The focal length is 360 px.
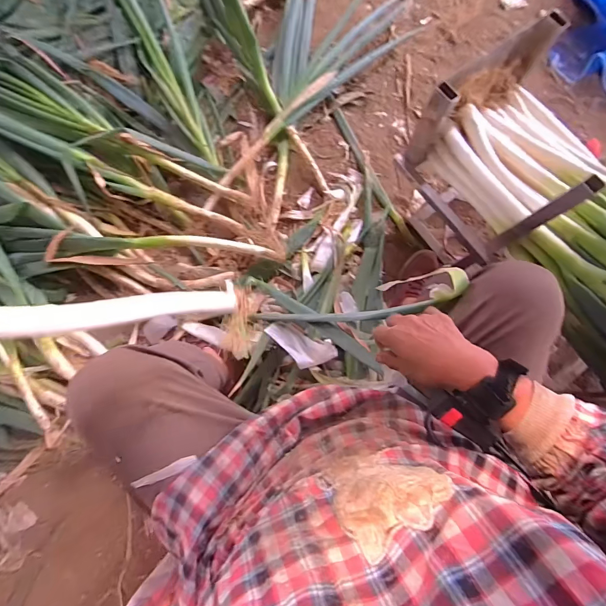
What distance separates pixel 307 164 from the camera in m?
0.878

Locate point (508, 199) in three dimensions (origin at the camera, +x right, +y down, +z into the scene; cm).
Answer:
(35.0, -17.6, 59.4)

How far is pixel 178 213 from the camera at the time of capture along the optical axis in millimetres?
840

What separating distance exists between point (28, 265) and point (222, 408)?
0.616 metres

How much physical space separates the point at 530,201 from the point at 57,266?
93.8cm

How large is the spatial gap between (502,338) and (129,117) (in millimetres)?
913

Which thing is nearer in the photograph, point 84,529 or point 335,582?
point 335,582

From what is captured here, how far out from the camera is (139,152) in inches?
32.04

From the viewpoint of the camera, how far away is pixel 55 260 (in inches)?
29.30

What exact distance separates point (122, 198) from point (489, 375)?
82.4 cm

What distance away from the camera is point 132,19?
30.88 inches

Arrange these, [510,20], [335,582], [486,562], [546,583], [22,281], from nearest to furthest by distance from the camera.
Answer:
[546,583] → [486,562] → [335,582] → [22,281] → [510,20]

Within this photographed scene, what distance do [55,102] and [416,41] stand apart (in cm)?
90.1

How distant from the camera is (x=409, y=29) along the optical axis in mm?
953

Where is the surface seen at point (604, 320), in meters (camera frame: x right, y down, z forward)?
(0.463, 0.026, 0.536)

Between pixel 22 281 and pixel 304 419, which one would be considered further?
pixel 22 281

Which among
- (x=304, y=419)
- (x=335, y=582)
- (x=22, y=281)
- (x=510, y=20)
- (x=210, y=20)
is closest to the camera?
(x=335, y=582)

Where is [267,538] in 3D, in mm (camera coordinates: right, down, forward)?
(-28, 189, 293)

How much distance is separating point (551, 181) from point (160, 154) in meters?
0.777

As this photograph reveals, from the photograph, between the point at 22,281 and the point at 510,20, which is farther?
the point at 510,20

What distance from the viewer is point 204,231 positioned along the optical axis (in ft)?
2.785

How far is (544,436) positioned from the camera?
323mm

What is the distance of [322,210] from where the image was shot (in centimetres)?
86.1
